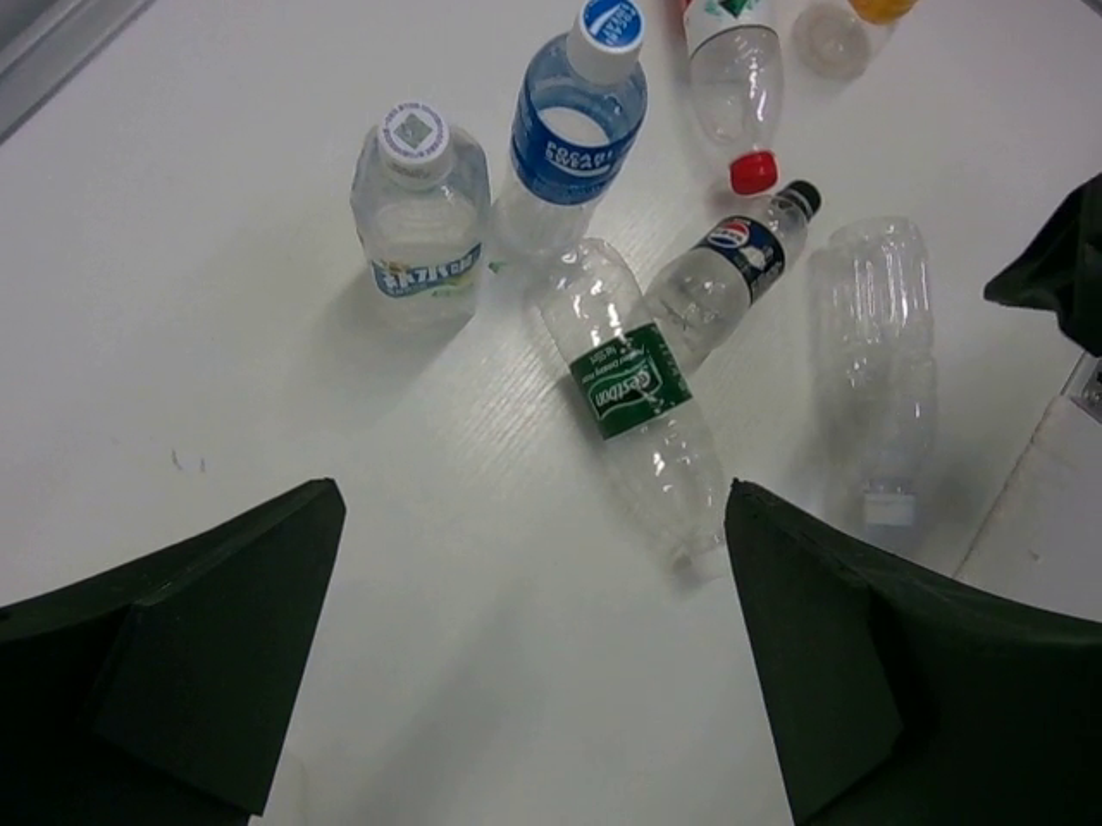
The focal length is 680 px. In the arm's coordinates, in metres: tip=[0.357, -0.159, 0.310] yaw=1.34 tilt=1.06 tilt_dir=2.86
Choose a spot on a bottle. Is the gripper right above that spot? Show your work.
Bottle: at (701, 293)
Going straight down, the gripper lands at: (499, 526)
Offset right in the picture ≈ 0.125 m
Offset up in the picture ≈ 0.143 m
Picture right, in the arm's axes = (cos(yaw), sin(yaw)) = (cos(1.34), sin(1.34)) = (0.229, 0.973)
Picture up, in the arm's axes = (-sin(yaw), cos(yaw)) = (-0.973, 0.229)
Move = offset right × picture right + offset up × picture up = 0.125 × (0.229, 0.973) + 0.143 × (-0.973, 0.229) = (-0.111, 0.154) m
Goal = tip + move = (0.357, -0.159) + (-0.111, 0.154) = (0.246, -0.005) m
Distance to move = √((-0.111)² + 0.154²) = 0.190 m
Lined up (within 0.02 m)? 0.190 ≥ 0.02, so no
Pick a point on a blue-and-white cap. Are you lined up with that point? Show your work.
Blue-and-white cap: at (606, 35)
Going straight down, the gripper lands at: (499, 526)
Offset right in the picture ≈ 0.038 m
Offset up in the picture ≈ 0.194 m
Picture right, in the arm's axes = (cos(yaw), sin(yaw)) = (cos(1.34), sin(1.34)) = (0.229, 0.973)
Picture up, in the arm's axes = (-sin(yaw), cos(yaw)) = (-0.973, 0.229)
Move = offset right × picture right + offset up × picture up = 0.038 × (0.229, 0.973) + 0.194 × (-0.973, 0.229) = (-0.180, 0.081) m
Goal = tip + move = (0.357, -0.159) + (-0.180, 0.081) = (0.177, -0.078) m
Distance to move = √((-0.180)² + 0.081²) = 0.197 m
Lined up (within 0.02 m)? 0.197 ≥ 0.02, so no
